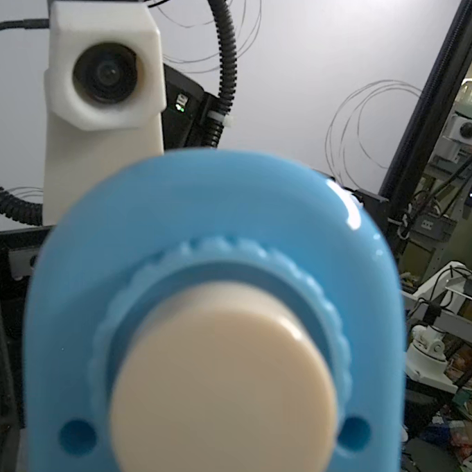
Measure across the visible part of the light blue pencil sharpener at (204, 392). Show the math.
Actual span ≈ 5.9 cm
Opposite edges: (25, 392), (402, 392)
Apparent span = 402 - 25 = 377 px
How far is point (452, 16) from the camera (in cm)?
73.4
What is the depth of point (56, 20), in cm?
13.5
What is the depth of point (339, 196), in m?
0.073
